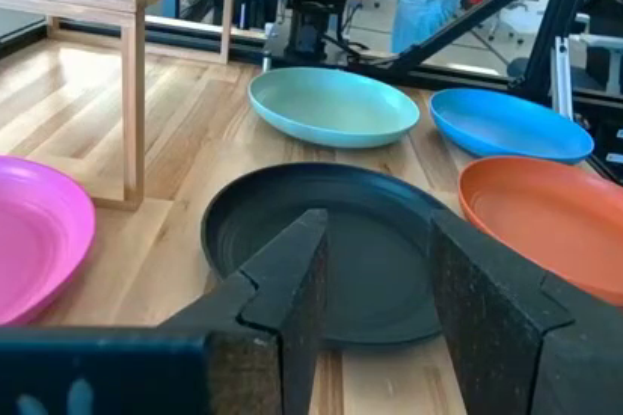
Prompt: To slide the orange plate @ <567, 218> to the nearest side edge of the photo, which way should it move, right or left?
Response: right

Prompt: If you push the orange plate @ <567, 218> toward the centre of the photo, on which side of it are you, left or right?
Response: right

